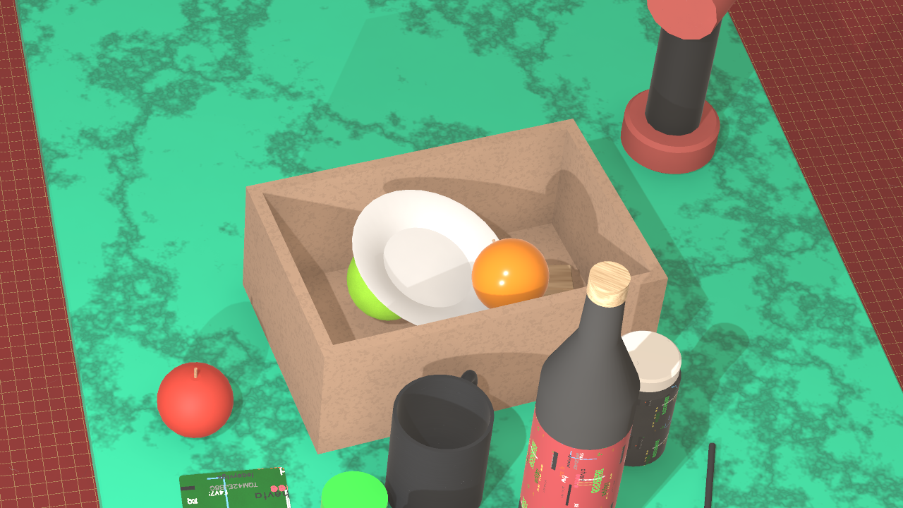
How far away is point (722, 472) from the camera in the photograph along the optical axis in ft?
6.792

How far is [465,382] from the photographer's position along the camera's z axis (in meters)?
1.986

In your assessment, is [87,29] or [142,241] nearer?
[142,241]

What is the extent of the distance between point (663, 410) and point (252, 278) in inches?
14.87

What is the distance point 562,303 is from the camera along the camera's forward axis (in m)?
2.025

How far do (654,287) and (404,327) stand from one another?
0.757ft

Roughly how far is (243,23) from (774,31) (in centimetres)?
129.7

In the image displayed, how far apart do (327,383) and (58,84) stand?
0.509 metres

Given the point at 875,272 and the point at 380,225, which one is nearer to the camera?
the point at 380,225

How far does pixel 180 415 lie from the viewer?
201.1 cm

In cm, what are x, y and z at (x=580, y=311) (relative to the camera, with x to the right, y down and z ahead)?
(10.6, 4.7, 204.2)

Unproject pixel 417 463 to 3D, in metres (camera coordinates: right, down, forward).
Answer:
(-0.027, 0.164, 1.952)

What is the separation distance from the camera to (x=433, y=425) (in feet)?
6.663

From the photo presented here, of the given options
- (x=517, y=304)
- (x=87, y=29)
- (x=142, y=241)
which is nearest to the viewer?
(x=517, y=304)

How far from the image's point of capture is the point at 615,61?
95.19 inches

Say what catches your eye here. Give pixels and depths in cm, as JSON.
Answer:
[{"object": "bottle", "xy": [585, 406], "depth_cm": 185.0}, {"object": "plate", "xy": [420, 254], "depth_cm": 209.6}]

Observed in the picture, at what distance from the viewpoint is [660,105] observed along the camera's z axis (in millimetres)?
2281

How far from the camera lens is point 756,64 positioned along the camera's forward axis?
347.1 cm
